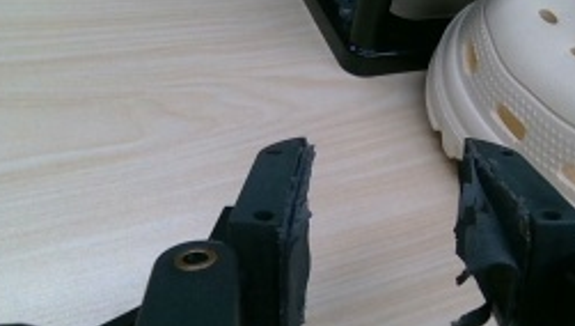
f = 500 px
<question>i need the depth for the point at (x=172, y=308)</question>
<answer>6.3 cm.</answer>
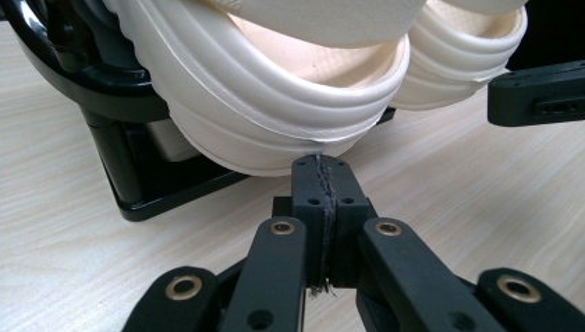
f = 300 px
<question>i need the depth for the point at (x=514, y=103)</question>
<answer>14.8 cm.</answer>
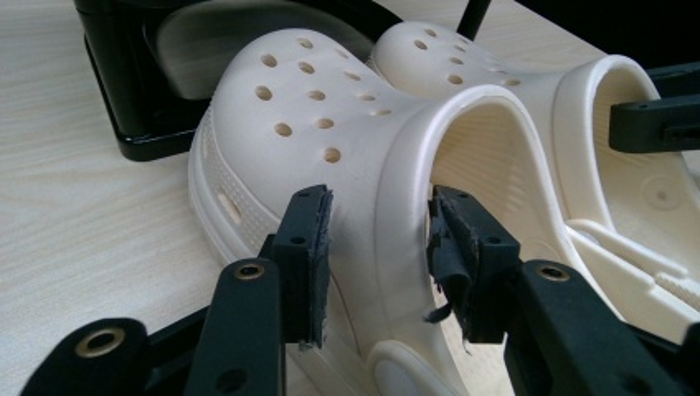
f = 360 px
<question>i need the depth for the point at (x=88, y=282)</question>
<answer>15.2 cm.</answer>
